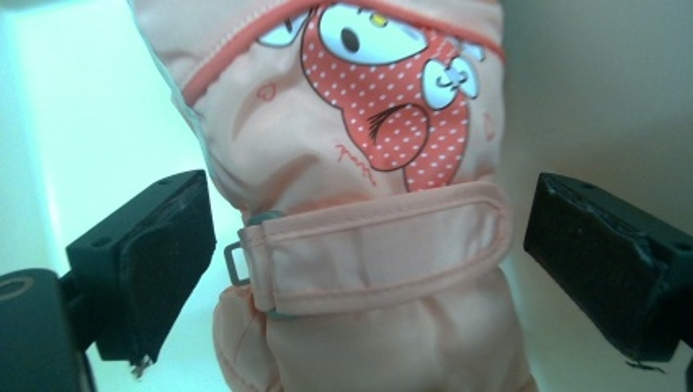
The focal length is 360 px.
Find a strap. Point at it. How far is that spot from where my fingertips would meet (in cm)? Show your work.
Where the fingertips would meet: at (378, 202), depth: about 11.2 cm
Strap: at (360, 257), depth: about 6.6 cm
Ahead = object depth - fingertip depth = 6.6 - 11.2 = -4.6 cm
Right of the fingertips: about -0.7 cm
Down from the fingertips: about 0.9 cm
Straight-line distance = sqrt(ahead^2 + right^2 + down^2) = sqrt((-4.6)^2 + (-0.7)^2 + 0.9^2) = 4.7 cm
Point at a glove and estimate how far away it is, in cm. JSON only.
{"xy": [337, 97], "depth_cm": 8.1}
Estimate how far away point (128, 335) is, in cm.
6.3
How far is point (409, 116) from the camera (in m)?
0.082
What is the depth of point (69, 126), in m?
0.163
